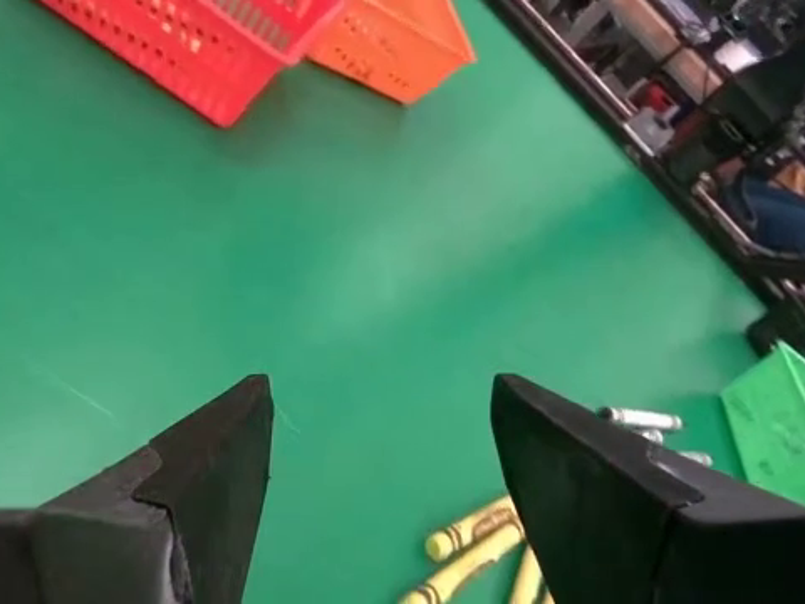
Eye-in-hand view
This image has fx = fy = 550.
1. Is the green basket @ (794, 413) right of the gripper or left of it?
Right.
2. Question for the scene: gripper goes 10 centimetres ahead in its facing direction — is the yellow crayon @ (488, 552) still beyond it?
No.
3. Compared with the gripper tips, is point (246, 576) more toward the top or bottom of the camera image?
Bottom.
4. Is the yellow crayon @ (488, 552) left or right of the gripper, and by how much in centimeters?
Right: 4.9 centimetres.
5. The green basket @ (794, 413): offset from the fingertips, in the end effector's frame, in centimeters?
Right: 28.9 centimetres, down: 13.0 centimetres, forward: 20.9 centimetres.
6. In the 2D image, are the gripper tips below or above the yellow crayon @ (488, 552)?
Above.
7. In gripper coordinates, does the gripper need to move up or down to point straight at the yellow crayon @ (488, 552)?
Down.
